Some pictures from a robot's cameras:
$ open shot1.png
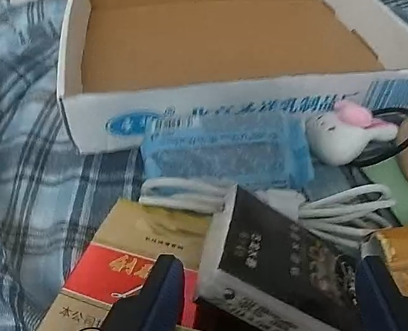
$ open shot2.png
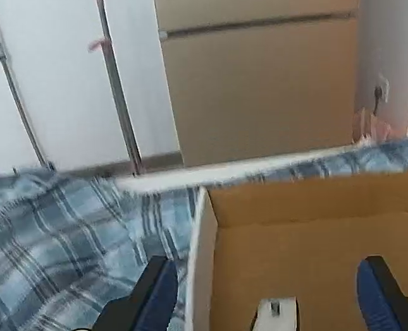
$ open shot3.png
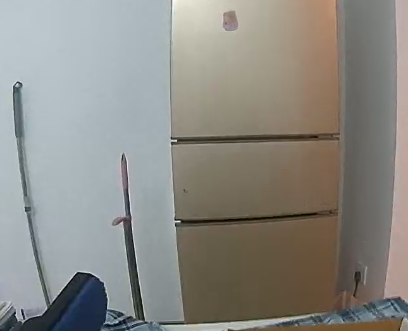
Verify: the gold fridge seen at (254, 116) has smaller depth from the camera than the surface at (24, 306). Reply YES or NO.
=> YES
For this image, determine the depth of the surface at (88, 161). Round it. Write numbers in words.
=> sixty-four inches
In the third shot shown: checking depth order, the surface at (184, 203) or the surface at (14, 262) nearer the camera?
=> the surface at (184, 203)
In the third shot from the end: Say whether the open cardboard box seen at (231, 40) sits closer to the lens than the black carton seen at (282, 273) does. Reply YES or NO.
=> NO
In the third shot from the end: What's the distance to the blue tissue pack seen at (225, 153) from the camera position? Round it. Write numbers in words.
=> seven inches
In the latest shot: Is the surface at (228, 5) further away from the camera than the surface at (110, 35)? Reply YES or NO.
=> NO
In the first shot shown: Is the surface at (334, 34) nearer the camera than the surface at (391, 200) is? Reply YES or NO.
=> NO
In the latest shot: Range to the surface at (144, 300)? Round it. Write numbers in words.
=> sixty-eight inches
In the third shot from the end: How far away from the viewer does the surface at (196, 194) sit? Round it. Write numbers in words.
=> six inches
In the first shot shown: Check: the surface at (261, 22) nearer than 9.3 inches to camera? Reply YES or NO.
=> NO
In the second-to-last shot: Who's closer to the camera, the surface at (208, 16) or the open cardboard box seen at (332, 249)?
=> the open cardboard box seen at (332, 249)
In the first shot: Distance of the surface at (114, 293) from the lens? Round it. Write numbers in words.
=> five inches
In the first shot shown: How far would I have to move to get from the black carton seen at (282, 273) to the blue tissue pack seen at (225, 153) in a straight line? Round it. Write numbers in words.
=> three inches
